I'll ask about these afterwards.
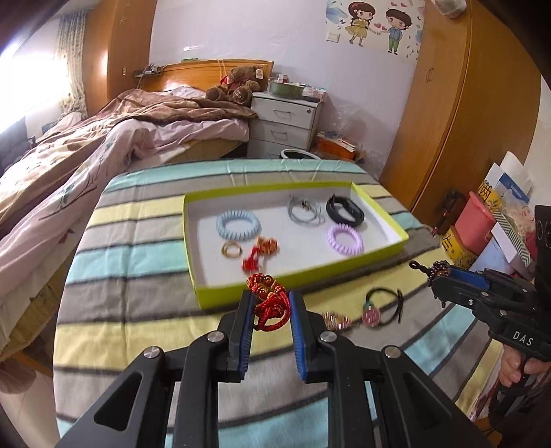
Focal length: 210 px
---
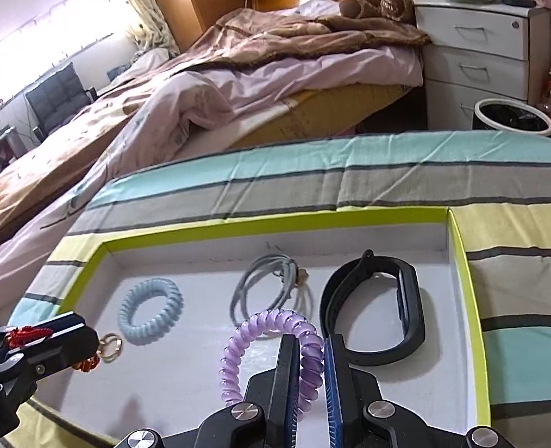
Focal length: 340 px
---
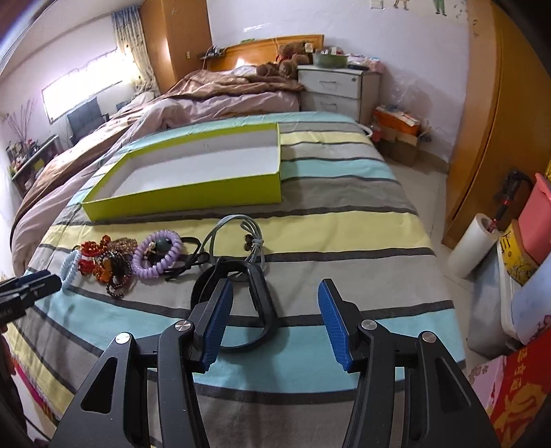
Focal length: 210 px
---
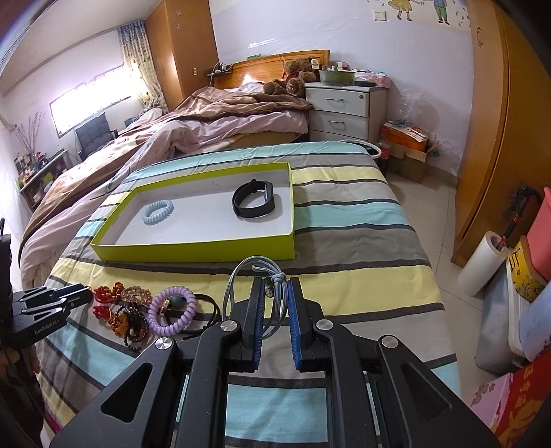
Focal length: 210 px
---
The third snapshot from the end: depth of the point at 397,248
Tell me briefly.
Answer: Approximately 0.198 meters.
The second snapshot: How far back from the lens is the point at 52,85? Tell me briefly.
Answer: That's 1.997 meters.
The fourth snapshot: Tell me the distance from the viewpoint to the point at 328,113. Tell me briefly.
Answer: Around 1.058 meters.
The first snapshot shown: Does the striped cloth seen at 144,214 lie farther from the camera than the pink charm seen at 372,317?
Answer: yep
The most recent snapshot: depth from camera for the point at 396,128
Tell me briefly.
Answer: 1.047 meters.
